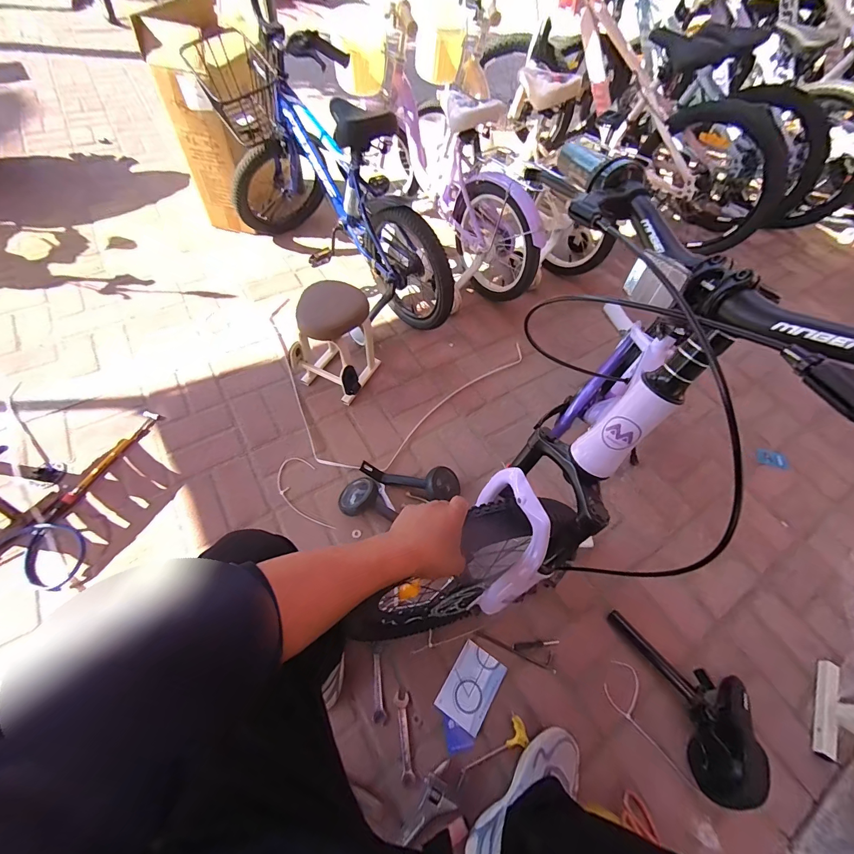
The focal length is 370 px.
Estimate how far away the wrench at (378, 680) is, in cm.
79.6
